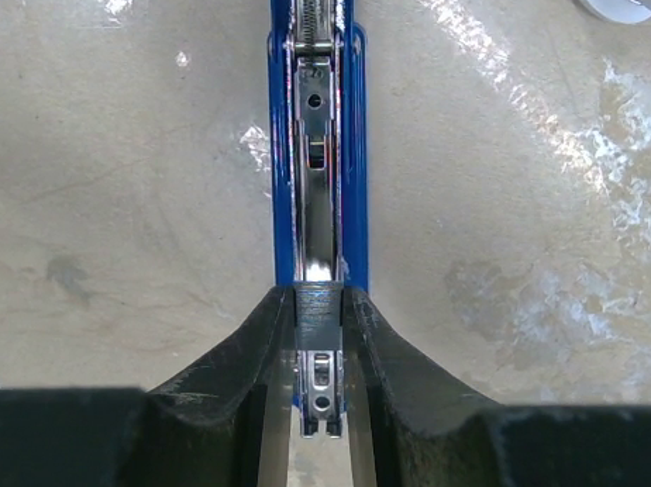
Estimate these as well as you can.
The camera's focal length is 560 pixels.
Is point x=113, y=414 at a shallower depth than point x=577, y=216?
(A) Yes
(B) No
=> A
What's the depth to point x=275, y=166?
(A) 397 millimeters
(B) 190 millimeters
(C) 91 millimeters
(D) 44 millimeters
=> B
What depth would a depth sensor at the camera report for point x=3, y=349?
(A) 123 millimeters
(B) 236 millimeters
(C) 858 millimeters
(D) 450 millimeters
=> B
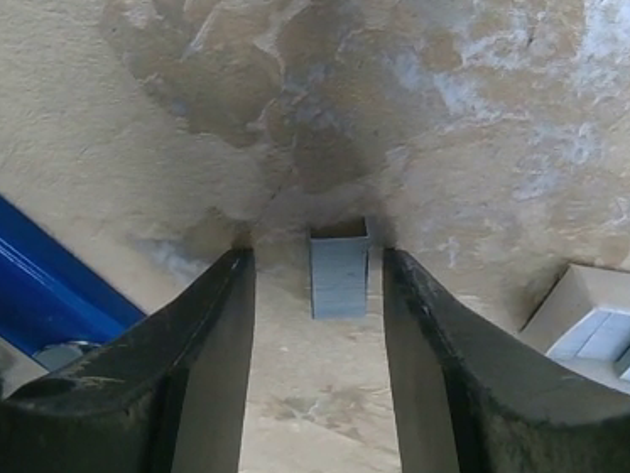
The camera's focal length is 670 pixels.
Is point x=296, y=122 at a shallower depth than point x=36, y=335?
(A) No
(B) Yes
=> B
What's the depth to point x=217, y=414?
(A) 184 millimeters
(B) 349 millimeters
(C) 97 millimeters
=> C
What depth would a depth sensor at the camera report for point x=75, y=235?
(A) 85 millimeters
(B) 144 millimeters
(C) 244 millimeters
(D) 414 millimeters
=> B
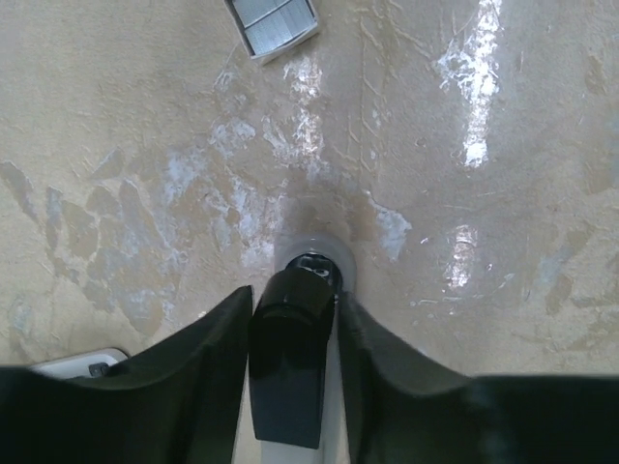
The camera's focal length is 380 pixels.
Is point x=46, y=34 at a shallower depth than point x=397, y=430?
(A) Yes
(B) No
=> B
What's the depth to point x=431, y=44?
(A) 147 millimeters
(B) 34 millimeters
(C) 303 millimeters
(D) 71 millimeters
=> A
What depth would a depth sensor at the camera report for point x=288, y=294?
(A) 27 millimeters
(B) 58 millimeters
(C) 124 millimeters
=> C
